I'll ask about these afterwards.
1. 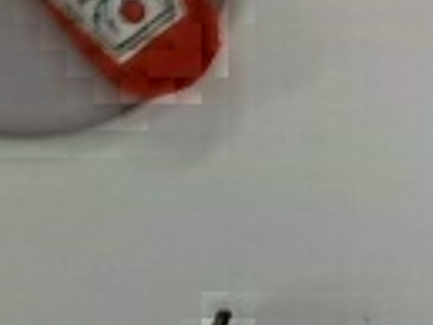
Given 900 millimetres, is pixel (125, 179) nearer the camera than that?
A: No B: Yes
B
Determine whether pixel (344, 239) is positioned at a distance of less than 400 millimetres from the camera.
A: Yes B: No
B
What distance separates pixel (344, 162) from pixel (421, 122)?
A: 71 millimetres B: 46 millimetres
B
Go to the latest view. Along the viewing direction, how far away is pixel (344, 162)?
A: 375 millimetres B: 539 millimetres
B
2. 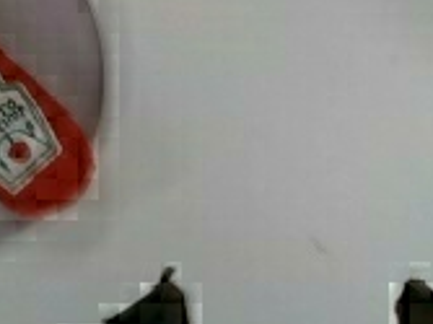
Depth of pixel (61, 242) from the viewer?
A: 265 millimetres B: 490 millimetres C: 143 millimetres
B
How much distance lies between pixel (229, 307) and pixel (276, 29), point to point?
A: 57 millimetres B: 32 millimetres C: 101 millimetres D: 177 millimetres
D
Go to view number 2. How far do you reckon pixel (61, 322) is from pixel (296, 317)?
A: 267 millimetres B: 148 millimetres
B
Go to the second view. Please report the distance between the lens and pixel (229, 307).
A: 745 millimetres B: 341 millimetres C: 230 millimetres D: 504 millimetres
D
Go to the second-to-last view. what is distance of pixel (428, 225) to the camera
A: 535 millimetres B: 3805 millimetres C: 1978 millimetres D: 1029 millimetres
A
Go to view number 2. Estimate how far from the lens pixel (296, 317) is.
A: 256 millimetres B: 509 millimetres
B
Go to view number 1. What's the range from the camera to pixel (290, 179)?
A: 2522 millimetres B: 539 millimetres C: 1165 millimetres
B
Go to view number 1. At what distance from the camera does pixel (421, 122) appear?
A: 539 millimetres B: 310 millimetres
A
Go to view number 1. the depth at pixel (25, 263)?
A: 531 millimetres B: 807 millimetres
A
